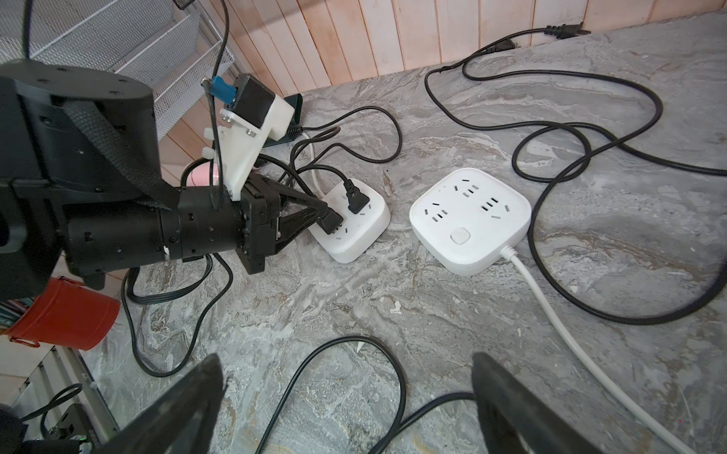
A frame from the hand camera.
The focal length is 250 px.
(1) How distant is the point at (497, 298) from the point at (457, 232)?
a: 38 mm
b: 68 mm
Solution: b: 68 mm
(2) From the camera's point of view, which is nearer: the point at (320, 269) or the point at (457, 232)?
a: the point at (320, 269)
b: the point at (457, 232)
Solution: b: the point at (457, 232)
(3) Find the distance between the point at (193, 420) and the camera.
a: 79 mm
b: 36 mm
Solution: a: 79 mm
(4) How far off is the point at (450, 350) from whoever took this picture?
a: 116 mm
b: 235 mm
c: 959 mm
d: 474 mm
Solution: b: 235 mm
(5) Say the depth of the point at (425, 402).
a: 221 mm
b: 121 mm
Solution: a: 221 mm
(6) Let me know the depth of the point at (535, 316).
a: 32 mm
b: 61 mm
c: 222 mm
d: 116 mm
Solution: c: 222 mm
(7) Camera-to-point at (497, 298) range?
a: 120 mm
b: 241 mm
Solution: b: 241 mm
